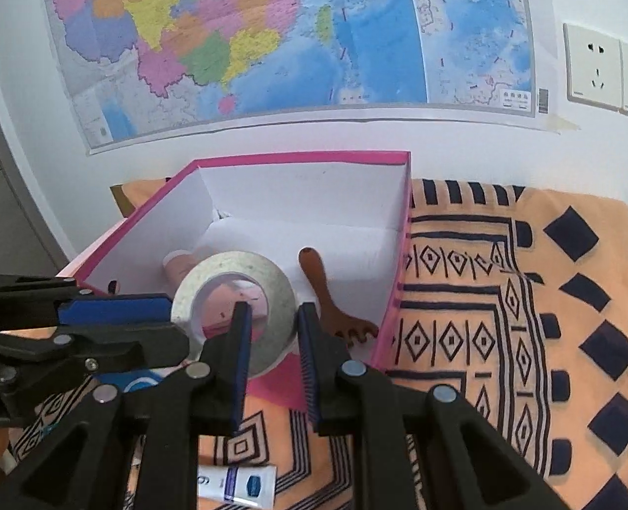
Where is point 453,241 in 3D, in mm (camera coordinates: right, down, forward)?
(166, -14, 332)

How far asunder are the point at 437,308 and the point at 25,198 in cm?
155.9

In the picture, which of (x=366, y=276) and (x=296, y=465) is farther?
(x=366, y=276)

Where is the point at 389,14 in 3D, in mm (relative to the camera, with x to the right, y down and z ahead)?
(90, -248, 238)

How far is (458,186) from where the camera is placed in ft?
1.026

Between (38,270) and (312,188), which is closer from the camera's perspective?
(312,188)

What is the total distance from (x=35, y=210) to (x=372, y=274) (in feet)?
4.875

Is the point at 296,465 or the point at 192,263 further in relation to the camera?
the point at 192,263

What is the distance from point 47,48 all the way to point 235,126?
64.9cm

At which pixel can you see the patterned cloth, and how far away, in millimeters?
(506, 300), 260 millimeters

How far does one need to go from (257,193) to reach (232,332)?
322mm

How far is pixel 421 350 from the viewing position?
0.246 m

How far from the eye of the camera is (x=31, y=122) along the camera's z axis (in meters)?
0.647

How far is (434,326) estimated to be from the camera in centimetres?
26.1

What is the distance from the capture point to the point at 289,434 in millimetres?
207

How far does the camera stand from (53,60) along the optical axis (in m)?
0.427

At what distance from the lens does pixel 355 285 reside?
1.031ft

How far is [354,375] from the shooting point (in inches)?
3.07
